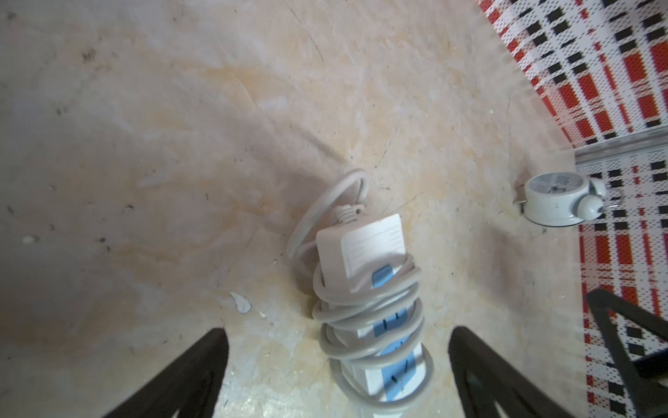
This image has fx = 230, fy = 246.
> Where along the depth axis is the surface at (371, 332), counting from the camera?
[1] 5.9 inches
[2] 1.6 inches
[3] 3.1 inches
[1]
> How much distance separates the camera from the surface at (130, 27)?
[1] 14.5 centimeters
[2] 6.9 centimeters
[1]
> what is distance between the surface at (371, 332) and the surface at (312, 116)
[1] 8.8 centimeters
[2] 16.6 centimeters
[2]
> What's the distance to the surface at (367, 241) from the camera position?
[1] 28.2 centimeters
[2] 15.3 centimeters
[2]
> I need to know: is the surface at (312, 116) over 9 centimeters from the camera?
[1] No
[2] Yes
[2]
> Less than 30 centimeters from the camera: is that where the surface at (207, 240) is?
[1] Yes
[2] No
[1]
